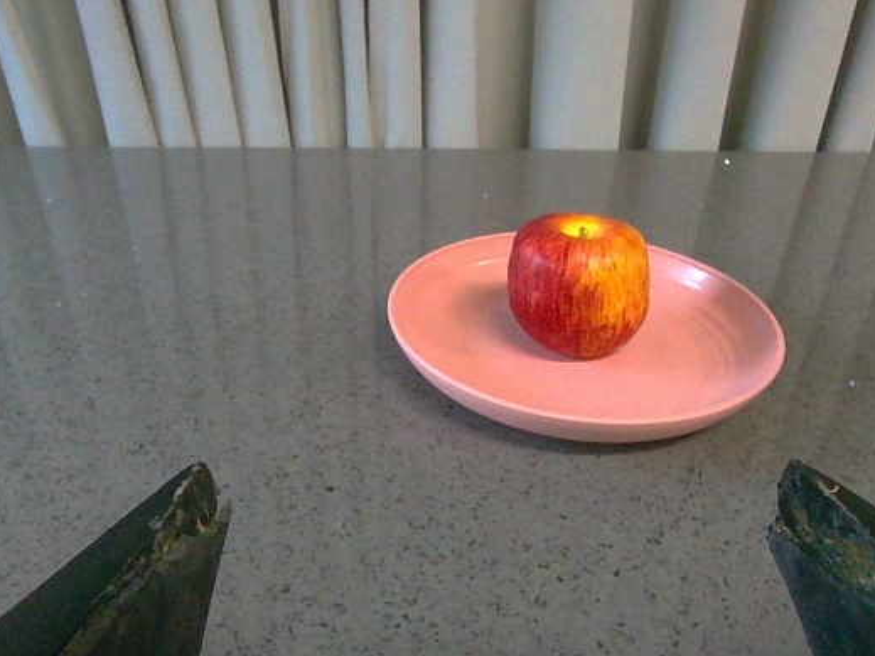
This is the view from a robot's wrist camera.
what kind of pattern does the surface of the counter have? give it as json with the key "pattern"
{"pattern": "speckled"}
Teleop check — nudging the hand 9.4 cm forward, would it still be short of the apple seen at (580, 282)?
Yes.
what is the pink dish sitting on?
a grey speckled countertop
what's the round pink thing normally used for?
serving or holding food
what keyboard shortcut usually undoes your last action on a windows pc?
ctrl + z
